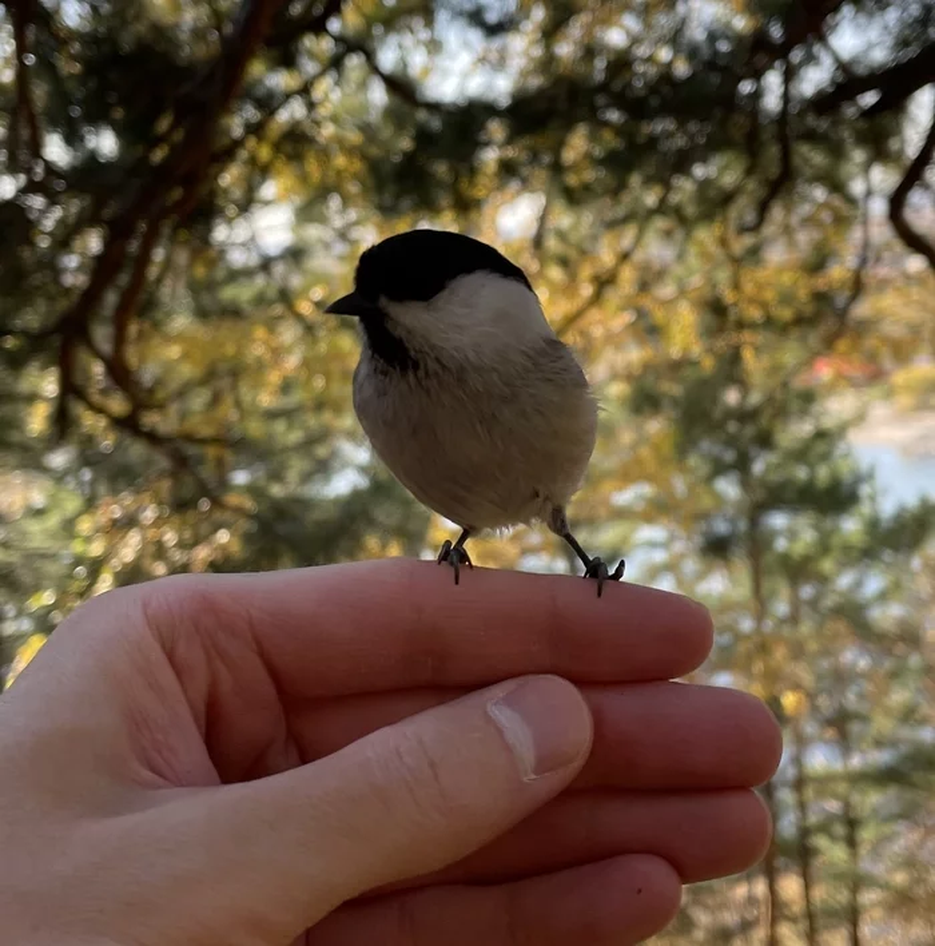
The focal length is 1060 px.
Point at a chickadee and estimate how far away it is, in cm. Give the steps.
Position in the image: (470, 388)
Opposite edges: (393, 238), (599, 596)
Size in the image = √((599 − 393)² + (596 − 238)²) = 413 px
True size ≈ 6.8 cm
Depth = focal length × true size ÷ size in the image = 1060 × 6.8 ÷ 413 = 17.5 cm
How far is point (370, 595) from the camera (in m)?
0.170
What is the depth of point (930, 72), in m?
0.229
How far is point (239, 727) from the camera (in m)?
0.166
